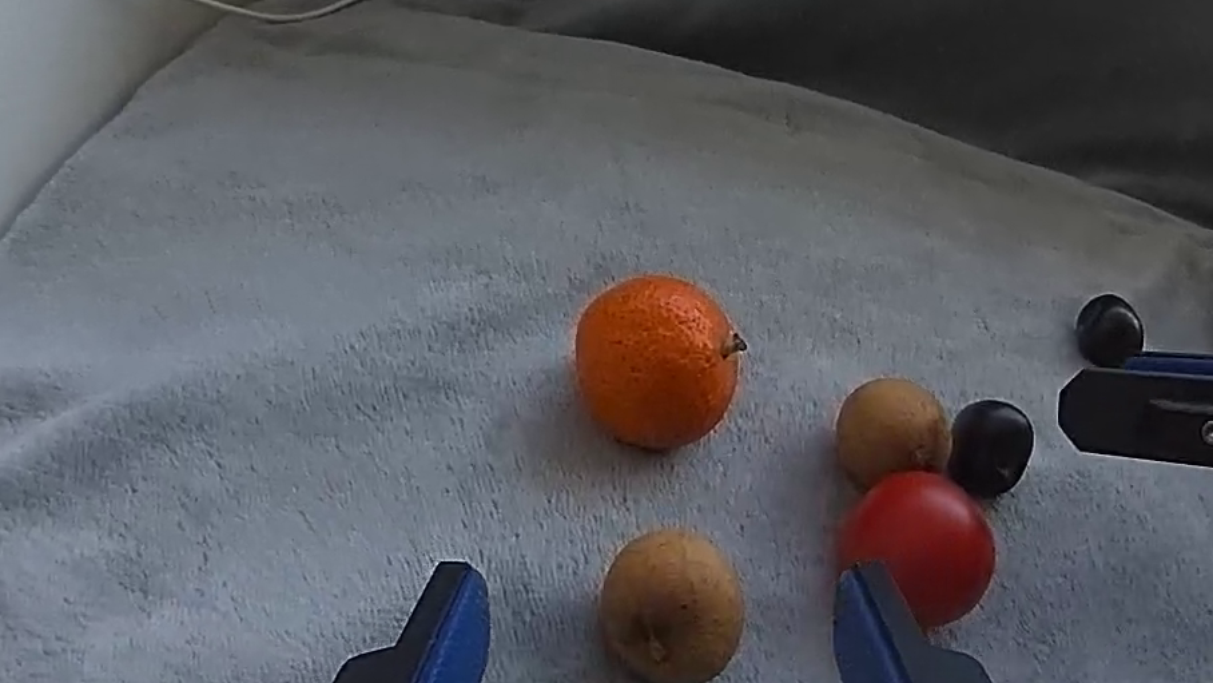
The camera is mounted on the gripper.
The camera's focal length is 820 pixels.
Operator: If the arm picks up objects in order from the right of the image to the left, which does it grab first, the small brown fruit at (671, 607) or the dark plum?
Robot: the dark plum
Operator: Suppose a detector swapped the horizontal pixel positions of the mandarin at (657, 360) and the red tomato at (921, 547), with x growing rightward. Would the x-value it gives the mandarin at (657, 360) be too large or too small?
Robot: too large
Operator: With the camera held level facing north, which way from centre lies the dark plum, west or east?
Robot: east
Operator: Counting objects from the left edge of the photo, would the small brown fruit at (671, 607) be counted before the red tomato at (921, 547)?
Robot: yes
